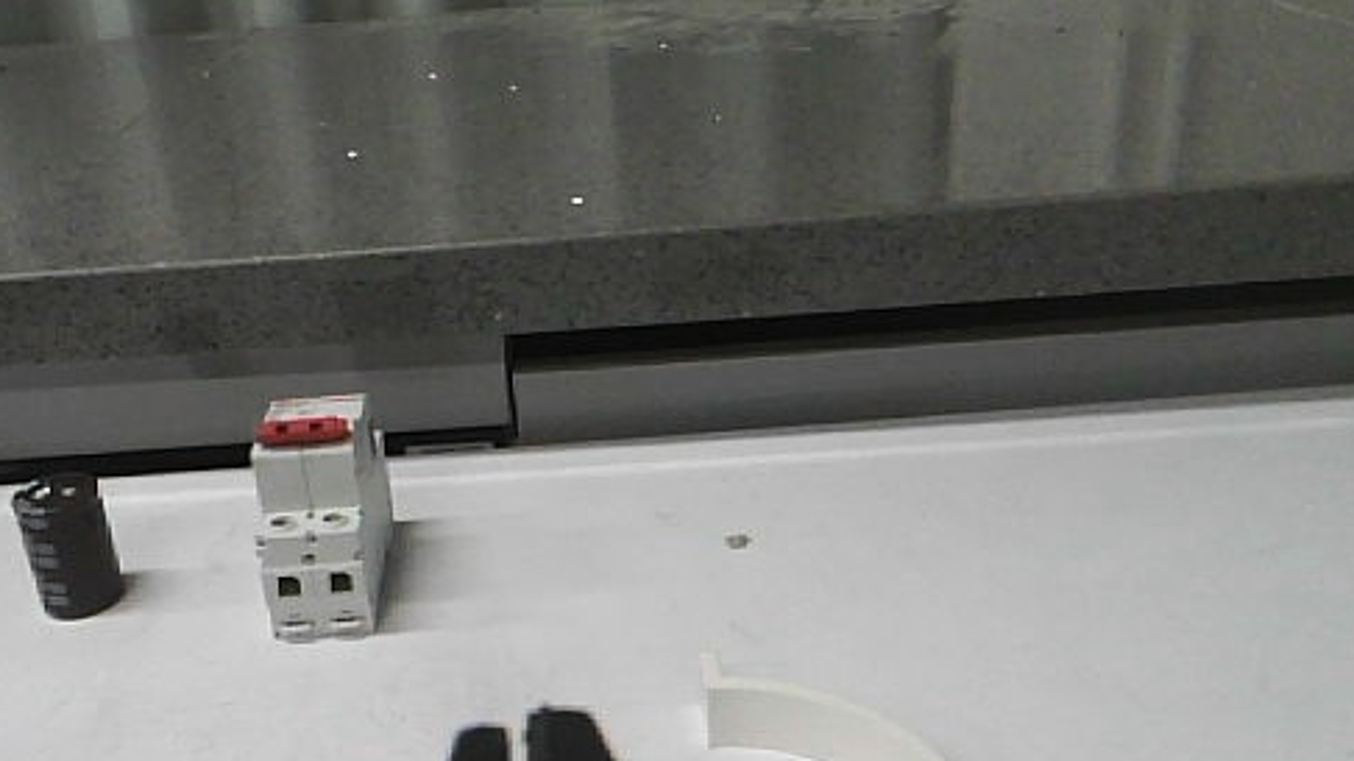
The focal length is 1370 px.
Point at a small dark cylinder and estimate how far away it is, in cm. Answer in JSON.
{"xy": [59, 511], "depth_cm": 48.1}
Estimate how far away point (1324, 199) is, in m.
0.517
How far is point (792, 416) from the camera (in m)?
0.590
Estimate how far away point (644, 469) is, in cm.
56.3
